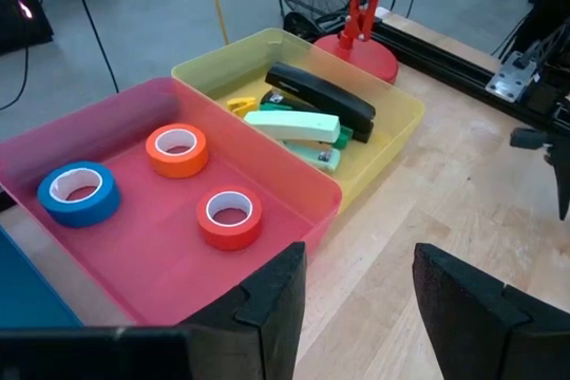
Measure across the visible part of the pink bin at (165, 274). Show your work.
Physical span ≈ 19.5 cm
Edges: (82, 266), (234, 117)
Span in pixels = √((234 - 82)² + (266 - 117)²) = 213 px
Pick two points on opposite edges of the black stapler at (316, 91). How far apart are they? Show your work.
Physical span ≈ 14.9 cm
Edges: (274, 64), (371, 127)
Span in pixels = √((371 - 274)² + (127 - 64)²) = 116 px
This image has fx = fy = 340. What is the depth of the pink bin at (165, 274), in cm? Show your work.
Distance = focal length × physical span / span in pixels = 340 × 19.5 / 213 = 31.1 cm
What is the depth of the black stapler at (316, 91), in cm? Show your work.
Distance = focal length × physical span / span in pixels = 340 × 14.9 / 116 = 43.7 cm
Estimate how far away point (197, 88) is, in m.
0.431
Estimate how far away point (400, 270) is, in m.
0.341
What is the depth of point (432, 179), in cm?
43.1
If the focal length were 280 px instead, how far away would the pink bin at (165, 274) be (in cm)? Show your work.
Distance = focal length × physical span / span in pixels = 280 × 19.5 / 213 = 25.6 cm
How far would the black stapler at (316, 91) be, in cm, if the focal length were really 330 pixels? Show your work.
Distance = focal length × physical span / span in pixels = 330 × 14.9 / 116 = 42.4 cm
